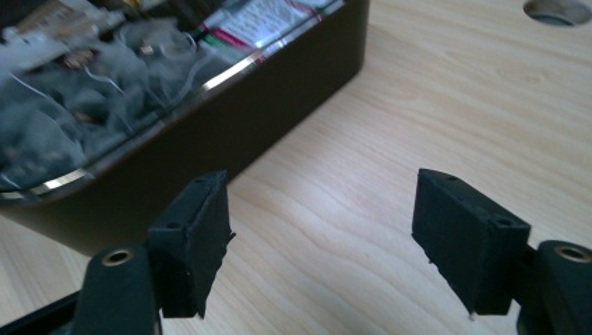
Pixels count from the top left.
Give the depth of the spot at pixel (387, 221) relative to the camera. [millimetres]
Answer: 163
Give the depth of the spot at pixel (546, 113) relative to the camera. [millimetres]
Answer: 194
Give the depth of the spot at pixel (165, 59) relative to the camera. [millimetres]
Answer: 171
